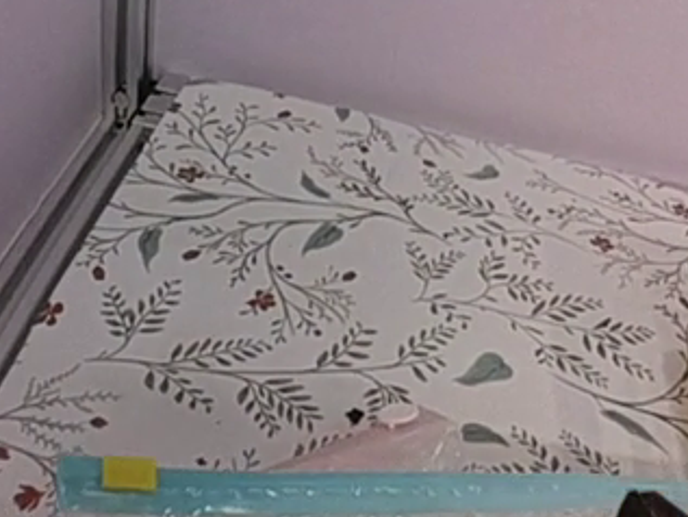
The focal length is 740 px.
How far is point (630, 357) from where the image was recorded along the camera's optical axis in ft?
1.27

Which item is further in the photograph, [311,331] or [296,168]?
[296,168]

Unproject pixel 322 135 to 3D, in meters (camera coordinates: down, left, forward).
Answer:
(-0.082, 0.014, 0.491)

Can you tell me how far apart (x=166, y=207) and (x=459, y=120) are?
23.2 cm

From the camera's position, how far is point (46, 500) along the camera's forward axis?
0.28 metres

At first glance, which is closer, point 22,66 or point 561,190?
point 22,66

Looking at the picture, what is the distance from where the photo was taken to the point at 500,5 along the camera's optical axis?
46.9cm

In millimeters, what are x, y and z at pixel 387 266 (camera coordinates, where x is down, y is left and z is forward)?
(4, -24, 410)

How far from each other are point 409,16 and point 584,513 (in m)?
0.36

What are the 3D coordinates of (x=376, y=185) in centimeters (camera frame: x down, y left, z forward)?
(-4.5, -2.0, 46.1)

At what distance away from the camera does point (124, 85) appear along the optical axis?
52.2 centimetres

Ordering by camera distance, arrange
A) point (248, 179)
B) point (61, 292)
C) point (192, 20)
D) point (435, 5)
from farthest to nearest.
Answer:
point (192, 20) > point (435, 5) > point (248, 179) > point (61, 292)

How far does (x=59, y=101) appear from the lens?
1.428 ft

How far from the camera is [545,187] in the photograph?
49.0 centimetres

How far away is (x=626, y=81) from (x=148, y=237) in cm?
34.2

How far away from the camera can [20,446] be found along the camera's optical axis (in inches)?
11.40

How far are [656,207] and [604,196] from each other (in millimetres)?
42

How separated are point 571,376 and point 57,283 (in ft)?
0.89

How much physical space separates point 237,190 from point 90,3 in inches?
6.46

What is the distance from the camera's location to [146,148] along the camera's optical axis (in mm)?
451

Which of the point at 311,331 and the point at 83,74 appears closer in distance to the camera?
the point at 311,331

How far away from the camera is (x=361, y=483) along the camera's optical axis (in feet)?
0.70

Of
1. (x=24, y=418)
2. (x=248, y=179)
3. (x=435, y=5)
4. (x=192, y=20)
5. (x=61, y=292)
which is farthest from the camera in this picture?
(x=192, y=20)
